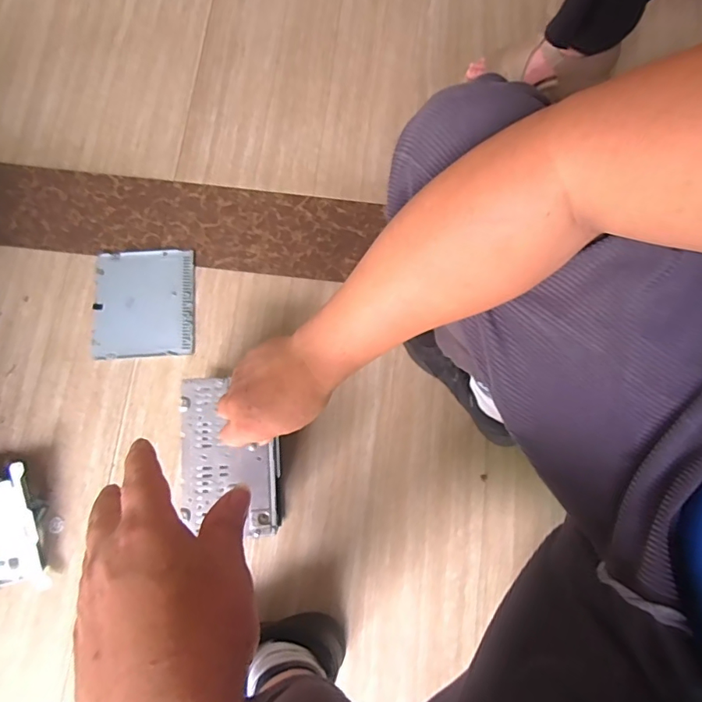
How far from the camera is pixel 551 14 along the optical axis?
91.1cm

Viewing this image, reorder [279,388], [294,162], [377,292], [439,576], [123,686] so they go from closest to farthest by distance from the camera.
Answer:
[123,686], [377,292], [279,388], [439,576], [294,162]

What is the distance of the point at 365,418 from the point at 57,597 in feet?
1.68

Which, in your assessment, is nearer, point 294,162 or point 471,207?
point 471,207

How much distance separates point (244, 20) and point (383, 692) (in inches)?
45.70

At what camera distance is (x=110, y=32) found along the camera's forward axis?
0.92 metres

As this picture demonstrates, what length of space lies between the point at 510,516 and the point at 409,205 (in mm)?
546

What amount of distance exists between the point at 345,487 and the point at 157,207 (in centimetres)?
56.8

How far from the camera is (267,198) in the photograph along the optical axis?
2.731 ft

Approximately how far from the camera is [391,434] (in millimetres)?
734

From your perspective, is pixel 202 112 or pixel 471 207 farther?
pixel 202 112

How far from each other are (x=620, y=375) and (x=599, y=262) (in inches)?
3.43

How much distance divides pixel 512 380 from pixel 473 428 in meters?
0.34

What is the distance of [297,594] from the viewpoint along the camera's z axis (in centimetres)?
68.3

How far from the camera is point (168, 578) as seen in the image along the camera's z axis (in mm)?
198

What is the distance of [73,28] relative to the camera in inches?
36.47

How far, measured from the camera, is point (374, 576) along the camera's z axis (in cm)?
69.0

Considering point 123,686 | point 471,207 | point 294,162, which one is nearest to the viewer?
point 123,686

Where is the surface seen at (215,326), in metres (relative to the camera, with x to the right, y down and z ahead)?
(-0.220, -0.040, 0.778)

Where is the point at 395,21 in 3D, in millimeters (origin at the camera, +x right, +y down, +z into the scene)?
(85, -634, 922)

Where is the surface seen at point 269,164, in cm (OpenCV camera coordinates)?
(-14.4, -33.0, 84.9)

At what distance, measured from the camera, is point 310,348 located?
0.38 metres

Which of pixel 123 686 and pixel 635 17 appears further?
pixel 635 17
